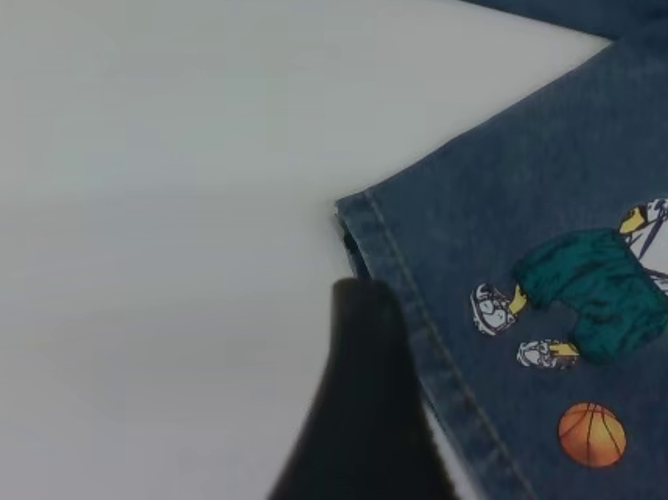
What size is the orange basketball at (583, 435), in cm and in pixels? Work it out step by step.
Actual span ≈ 2.9 cm
Endpoints: (559, 435), (625, 435)
Apparent span = 625 - 559 = 66 px
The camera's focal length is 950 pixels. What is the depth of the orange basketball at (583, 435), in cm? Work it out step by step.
Depth = focal length · actual span / apparent span = 950 · 2.9 / 66 = 41.7 cm
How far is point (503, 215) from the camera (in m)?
0.493
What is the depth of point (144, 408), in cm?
44.0
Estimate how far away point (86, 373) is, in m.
0.451
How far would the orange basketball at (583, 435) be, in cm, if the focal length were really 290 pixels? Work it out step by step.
Depth = focal length · actual span / apparent span = 290 · 2.9 / 66 = 12.7 cm
